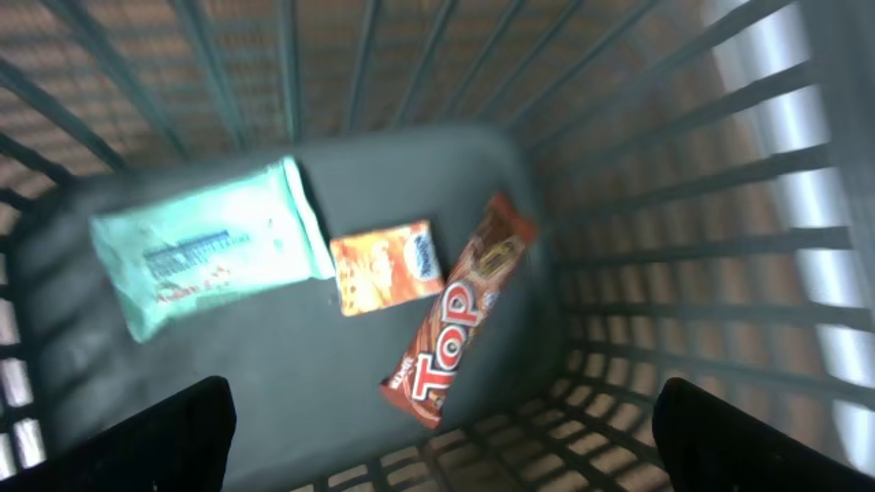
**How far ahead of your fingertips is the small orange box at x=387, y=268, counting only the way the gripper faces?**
20.2 centimetres

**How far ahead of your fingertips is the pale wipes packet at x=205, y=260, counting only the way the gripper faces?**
17.9 centimetres

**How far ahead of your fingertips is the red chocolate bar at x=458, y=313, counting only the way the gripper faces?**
21.1 centimetres

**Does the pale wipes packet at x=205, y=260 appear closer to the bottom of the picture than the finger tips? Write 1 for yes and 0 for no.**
0

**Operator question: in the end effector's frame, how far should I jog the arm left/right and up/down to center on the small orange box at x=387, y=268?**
3.7 centimetres to the left / 7.8 centimetres down

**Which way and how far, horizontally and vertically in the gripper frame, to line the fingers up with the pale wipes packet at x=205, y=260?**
15.0 centimetres to the left / 6.0 centimetres down

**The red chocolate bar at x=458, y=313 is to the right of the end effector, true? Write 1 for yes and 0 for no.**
1

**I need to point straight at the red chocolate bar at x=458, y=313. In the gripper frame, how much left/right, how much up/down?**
1.4 centimetres to the right / 12.2 centimetres down

